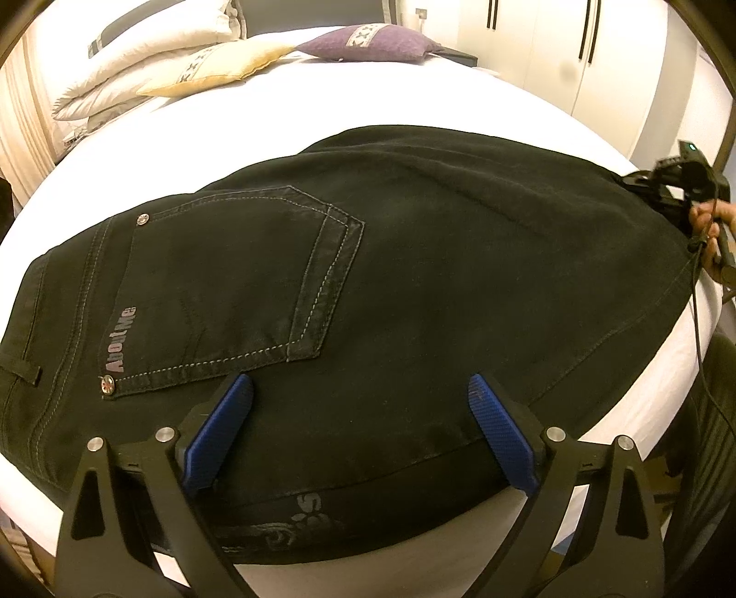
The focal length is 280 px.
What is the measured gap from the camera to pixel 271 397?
0.11 metres

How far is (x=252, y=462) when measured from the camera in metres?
0.09

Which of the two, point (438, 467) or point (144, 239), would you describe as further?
point (144, 239)

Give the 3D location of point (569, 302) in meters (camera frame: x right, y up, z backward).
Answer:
(0.117, -0.001, -0.128)

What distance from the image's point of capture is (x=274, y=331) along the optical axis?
124mm

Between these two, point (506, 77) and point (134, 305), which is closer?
point (134, 305)

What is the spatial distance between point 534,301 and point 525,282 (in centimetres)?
1.2

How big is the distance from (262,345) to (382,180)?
12.6cm

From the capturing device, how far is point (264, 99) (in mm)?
410

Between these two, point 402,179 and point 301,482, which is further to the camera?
point 402,179

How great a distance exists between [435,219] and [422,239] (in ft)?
0.06

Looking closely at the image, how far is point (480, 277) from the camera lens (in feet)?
0.45

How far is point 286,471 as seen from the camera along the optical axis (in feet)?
0.29

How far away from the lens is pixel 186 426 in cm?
7.0

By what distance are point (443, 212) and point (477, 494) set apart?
147mm

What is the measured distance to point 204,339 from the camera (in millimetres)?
119

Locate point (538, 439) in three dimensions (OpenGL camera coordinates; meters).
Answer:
(0.052, -0.039, -0.063)
